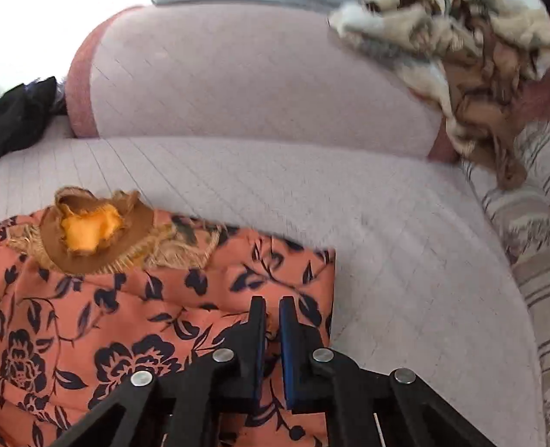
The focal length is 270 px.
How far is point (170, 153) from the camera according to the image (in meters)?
0.36

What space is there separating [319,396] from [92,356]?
7.50 inches

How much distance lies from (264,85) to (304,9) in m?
0.19

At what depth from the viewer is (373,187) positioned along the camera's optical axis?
0.36m

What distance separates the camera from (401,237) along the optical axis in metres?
0.30

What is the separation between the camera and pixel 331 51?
354 millimetres

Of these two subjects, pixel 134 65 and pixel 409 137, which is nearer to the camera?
pixel 134 65

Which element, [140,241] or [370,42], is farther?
[370,42]

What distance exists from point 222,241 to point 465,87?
46.0cm

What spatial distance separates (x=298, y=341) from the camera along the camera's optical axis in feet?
0.27

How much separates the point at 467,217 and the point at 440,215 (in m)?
0.07

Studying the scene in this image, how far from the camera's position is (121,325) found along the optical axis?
6.93 inches

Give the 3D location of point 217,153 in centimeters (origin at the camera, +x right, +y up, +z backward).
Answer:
(-8.2, 10.0, -36.8)

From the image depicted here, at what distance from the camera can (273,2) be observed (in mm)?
372

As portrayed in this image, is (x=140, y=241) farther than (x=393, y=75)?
No

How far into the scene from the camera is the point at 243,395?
0.06m

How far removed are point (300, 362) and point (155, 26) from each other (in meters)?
0.50

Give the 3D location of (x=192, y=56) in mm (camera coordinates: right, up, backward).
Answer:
(-126, 261, -342)

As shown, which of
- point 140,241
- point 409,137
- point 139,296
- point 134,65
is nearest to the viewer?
point 139,296

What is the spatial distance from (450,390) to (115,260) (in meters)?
0.35

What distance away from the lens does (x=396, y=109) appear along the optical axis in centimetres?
39.3

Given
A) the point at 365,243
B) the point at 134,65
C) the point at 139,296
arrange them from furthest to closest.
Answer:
the point at 134,65 > the point at 365,243 > the point at 139,296

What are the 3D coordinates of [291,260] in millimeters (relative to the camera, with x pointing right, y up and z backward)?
(15, -32, -231)
